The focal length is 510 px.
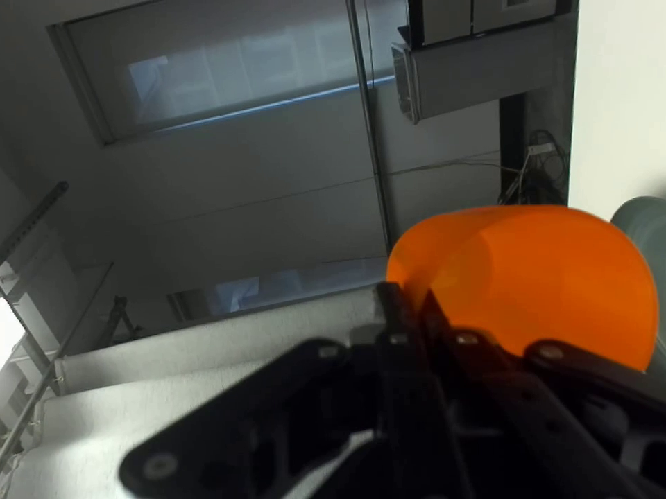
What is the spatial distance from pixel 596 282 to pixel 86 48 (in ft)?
10.252

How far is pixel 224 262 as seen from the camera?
3475 millimetres

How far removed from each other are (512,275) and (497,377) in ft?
0.373

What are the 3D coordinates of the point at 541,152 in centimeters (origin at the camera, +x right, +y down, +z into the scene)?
(113.6, -53.4, 285.5)

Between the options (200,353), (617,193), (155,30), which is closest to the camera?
(617,193)

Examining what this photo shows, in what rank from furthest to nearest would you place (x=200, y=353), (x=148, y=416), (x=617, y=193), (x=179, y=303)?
(x=179, y=303), (x=200, y=353), (x=148, y=416), (x=617, y=193)

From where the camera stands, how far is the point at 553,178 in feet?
9.219

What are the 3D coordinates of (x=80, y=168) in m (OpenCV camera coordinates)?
(-1.535, -0.491, 3.017)

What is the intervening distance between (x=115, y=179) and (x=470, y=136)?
218.8cm

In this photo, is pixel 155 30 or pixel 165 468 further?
pixel 155 30

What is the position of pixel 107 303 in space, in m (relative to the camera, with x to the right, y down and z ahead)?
(-1.529, 0.365, 3.383)

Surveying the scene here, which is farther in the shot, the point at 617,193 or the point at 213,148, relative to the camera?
the point at 213,148

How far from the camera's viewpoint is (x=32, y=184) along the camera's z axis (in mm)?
3000

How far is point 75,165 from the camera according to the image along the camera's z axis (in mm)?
3008

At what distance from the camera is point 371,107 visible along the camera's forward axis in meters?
3.008

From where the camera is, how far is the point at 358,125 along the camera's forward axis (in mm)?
3061

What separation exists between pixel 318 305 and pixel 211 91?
1.403 m

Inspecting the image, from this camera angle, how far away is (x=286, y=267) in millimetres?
3547

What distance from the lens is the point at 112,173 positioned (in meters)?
3.058

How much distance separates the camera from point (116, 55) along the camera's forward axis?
108.74 inches

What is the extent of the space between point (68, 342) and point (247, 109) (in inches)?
64.92

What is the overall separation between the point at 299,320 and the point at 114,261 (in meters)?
1.599

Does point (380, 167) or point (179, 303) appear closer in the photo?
point (380, 167)
